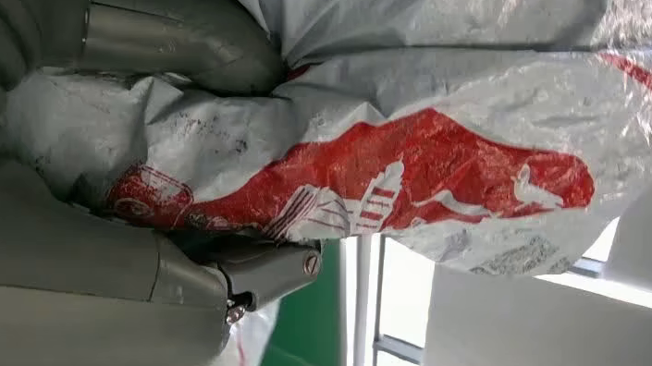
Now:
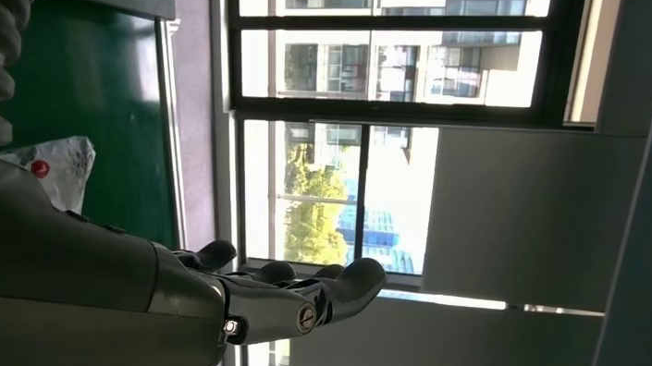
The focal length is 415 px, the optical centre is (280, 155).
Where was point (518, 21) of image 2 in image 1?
out of view
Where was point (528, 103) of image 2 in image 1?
out of view
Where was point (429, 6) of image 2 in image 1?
out of view
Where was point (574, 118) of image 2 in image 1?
out of view
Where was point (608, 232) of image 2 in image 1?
out of view
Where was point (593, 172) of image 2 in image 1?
out of view
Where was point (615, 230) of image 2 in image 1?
out of view
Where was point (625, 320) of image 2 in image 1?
out of view
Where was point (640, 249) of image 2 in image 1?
out of view
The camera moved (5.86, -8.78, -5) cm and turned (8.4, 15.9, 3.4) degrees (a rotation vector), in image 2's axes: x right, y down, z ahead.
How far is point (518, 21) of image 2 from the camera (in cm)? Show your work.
Same point in image 1: out of view, so can't triangulate
Depth: about 256.5 cm
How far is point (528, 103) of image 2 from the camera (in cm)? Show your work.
Same point in image 1: out of view, so can't triangulate
Depth: about 264.8 cm
